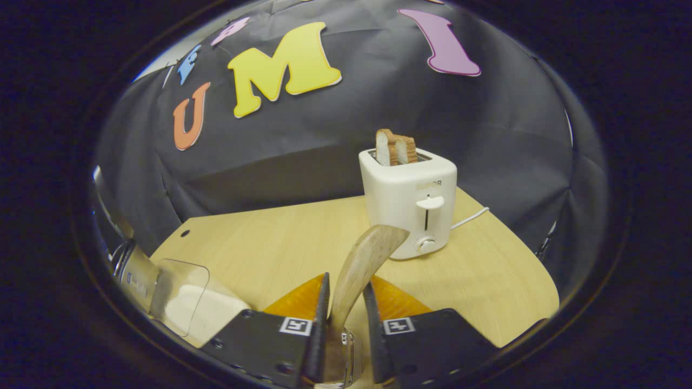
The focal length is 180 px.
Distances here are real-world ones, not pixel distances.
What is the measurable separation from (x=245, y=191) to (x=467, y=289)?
2.213ft

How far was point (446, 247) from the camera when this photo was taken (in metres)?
0.27

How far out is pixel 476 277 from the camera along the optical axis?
0.20m

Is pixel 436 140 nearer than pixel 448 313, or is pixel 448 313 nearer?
pixel 448 313

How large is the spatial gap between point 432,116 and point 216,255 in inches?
26.37

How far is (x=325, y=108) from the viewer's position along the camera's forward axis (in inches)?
14.51

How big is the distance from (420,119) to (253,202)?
0.60 metres

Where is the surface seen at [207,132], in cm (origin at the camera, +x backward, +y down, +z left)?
(-44.2, -32.8, 50.0)

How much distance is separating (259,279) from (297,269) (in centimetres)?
8.0

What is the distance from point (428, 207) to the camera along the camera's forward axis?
0.21m

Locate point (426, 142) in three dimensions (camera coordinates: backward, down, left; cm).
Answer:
(-38.9, -19.7, -21.1)

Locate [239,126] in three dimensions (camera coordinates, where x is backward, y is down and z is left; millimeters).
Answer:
(-424, -296, 322)

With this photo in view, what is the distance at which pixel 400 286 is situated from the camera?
0.750 feet

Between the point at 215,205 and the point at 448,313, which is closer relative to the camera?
the point at 448,313

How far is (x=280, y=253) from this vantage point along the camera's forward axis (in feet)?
1.12

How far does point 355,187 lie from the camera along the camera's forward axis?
50.1 cm

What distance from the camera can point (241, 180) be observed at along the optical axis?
0.53 m

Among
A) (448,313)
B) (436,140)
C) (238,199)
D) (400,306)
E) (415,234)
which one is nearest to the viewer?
(448,313)

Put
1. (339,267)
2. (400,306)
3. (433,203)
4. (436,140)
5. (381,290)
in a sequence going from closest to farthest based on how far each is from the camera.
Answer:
(400,306), (381,290), (433,203), (339,267), (436,140)

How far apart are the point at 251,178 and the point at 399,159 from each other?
46.1 cm

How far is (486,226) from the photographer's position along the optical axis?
283mm

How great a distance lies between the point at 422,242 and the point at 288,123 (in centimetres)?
44.3

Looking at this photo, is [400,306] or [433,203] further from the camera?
[433,203]
